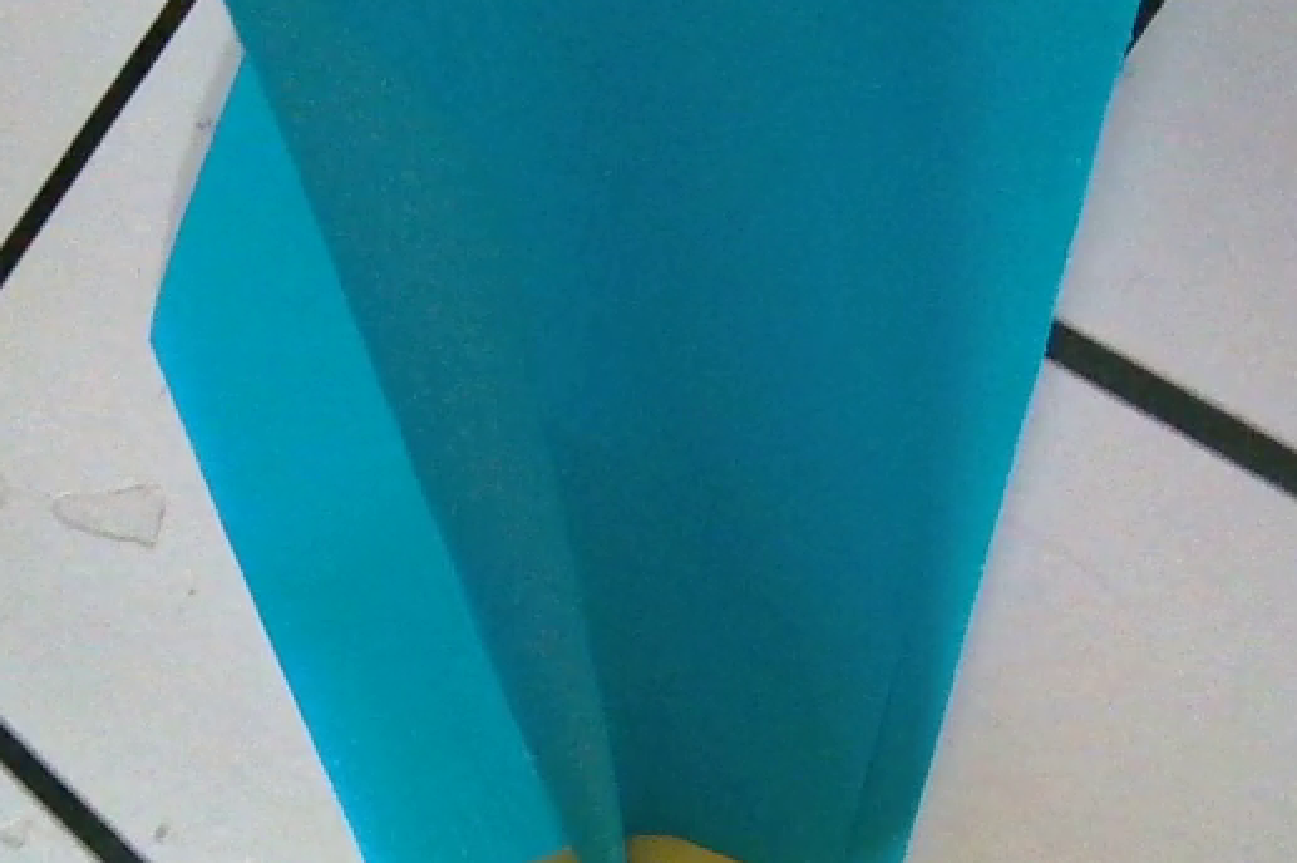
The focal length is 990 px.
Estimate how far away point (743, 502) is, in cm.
9.8
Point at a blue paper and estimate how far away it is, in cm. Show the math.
Pixel: (688, 206)
Edge pixels: (184, 415), (1019, 415)
Size in pixels = 1019 - 184 = 835 px
Physical size ≈ 9.1 cm
Distance = focal length * physical size / size in pixels = 990 * 9.1 / 835 = 10.8 cm
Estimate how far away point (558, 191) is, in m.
0.10
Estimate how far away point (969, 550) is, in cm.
9.3
